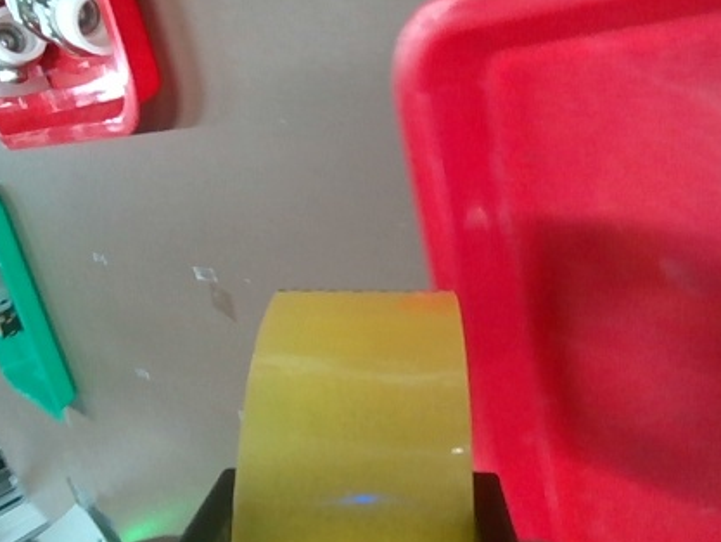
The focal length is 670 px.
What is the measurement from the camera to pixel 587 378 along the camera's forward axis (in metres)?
0.28

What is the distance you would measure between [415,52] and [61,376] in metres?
0.83

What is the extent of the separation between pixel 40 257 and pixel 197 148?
18.25 inches

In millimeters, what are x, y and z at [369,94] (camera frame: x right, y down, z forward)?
(4, -84, 318)

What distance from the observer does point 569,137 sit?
0.25 m

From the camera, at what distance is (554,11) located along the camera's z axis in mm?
206

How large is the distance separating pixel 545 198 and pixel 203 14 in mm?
243

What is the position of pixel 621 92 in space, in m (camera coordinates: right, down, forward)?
(0.090, -0.062, 0.224)

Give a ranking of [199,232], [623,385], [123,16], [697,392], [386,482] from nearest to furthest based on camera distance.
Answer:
[386,482] < [697,392] < [623,385] < [123,16] < [199,232]

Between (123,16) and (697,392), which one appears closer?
(697,392)

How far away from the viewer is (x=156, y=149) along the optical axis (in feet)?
1.64

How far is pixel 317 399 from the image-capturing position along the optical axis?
147 mm

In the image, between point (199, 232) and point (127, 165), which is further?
point (127, 165)

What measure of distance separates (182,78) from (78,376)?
0.59 metres

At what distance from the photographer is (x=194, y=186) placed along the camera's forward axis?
478 mm

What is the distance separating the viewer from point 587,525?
0.31 metres

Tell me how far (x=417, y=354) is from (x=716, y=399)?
0.486 feet

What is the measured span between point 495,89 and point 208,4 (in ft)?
0.67

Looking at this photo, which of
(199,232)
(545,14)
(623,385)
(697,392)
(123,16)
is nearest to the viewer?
(545,14)

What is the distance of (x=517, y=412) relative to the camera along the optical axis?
305mm

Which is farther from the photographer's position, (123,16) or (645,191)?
(123,16)

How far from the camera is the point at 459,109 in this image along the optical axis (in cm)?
26.1

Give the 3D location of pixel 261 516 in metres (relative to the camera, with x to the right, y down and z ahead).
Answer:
(-0.020, 0.050, 0.137)
